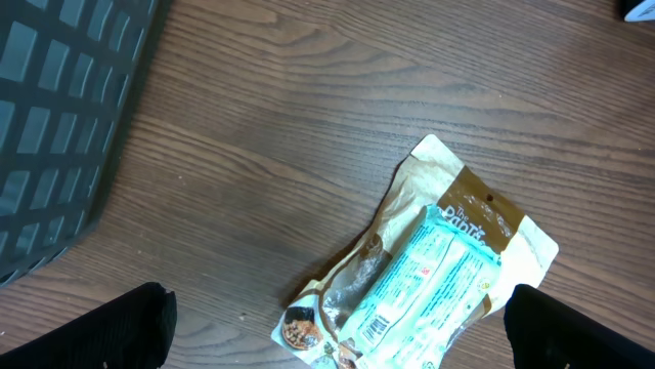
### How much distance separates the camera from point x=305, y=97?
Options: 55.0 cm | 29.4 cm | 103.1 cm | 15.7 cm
29.4 cm

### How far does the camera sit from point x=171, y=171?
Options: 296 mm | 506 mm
296 mm

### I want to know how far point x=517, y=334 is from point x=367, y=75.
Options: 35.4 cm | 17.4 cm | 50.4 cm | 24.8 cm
24.8 cm

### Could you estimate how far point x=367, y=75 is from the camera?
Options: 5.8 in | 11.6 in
11.6 in

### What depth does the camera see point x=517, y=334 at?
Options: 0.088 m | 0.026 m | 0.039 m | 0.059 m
0.088 m

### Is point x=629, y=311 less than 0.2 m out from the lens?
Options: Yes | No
No

